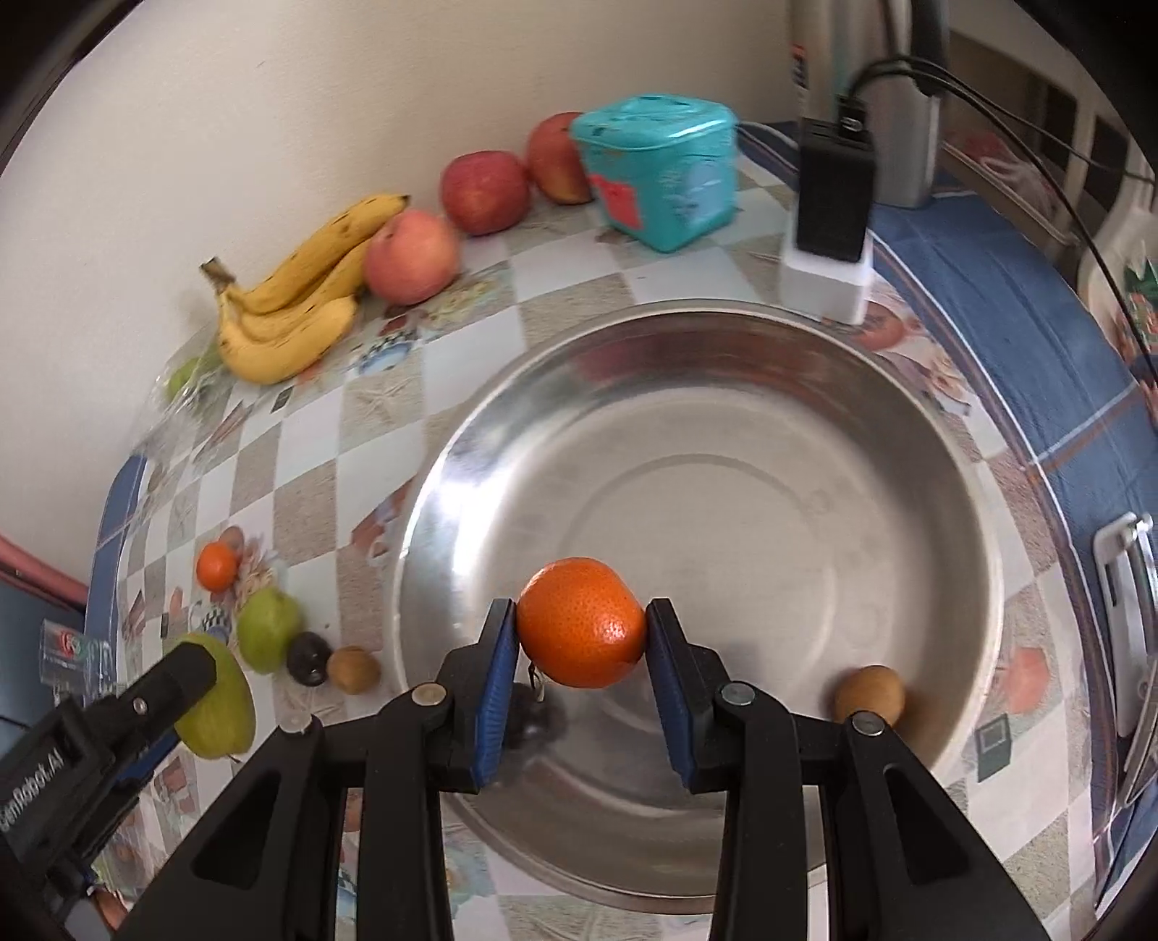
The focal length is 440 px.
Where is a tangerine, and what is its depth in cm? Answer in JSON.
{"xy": [580, 622], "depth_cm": 10.4}
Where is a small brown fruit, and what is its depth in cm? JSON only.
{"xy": [352, 668], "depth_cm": 17.1}
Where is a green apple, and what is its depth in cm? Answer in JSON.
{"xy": [271, 615], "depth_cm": 18.7}
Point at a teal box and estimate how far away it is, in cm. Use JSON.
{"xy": [657, 155], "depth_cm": 17.8}
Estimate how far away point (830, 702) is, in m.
0.132
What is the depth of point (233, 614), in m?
0.236
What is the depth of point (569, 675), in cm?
10.6
